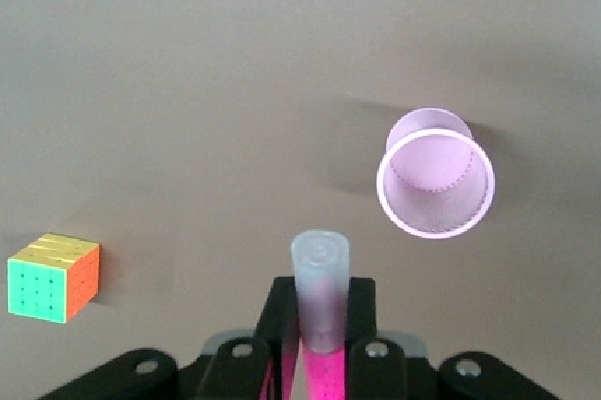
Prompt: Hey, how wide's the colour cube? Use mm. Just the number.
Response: 86

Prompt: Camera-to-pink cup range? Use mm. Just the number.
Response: 511

